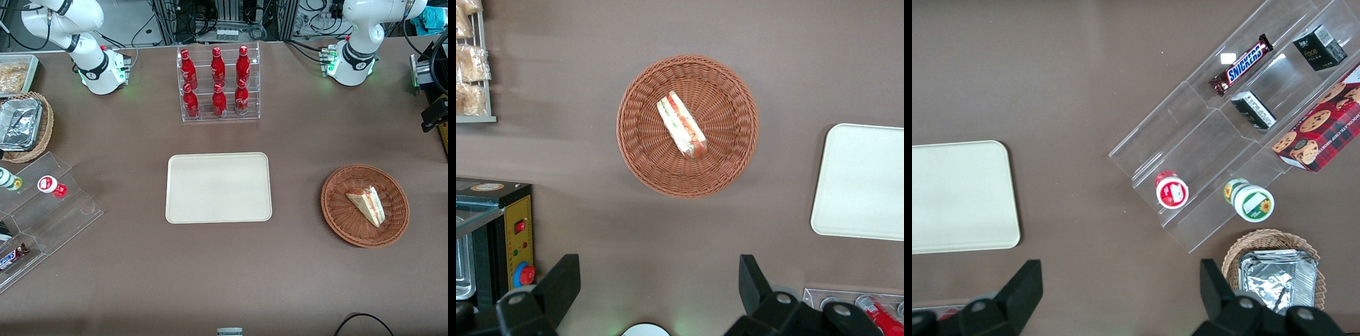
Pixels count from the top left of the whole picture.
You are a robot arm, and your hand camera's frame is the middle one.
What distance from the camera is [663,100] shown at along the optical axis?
0.575 meters

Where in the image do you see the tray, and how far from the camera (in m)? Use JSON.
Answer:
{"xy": [861, 182], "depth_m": 0.629}

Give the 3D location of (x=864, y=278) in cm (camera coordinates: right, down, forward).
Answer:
(46.3, 27.1, 68.1)

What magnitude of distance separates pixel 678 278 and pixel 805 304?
629mm

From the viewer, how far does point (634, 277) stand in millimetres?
697

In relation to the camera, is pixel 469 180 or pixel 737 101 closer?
pixel 737 101

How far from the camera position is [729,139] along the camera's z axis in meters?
0.604

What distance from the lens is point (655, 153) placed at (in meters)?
0.613

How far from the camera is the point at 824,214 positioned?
64.7 cm

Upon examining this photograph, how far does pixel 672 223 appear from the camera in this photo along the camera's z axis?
2.176ft

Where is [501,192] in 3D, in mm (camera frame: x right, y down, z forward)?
(-380, 43, 570)

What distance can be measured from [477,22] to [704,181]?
0.590 m

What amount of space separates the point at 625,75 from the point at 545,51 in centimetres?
18.1

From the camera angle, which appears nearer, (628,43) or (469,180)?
(628,43)

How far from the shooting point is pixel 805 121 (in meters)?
0.605

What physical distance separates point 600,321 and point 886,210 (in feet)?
2.545

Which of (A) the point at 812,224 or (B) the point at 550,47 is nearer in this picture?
(B) the point at 550,47

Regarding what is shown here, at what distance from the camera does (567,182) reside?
0.648 metres
